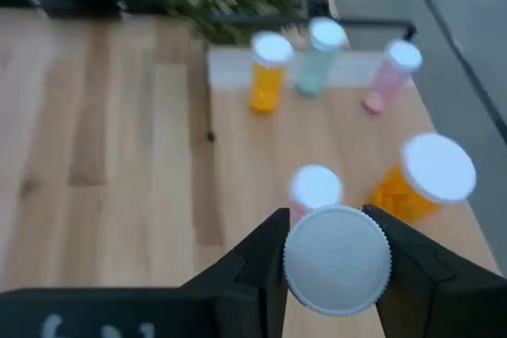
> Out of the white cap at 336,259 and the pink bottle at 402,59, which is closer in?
It looks like the white cap is nearer.
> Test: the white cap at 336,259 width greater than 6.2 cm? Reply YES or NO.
NO.
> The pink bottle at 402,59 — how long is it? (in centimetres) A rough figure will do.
6 cm, roughly.
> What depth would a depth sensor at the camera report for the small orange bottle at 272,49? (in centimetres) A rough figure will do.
About 22 cm.
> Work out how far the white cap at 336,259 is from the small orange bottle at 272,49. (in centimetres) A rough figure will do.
Looks like 17 cm.
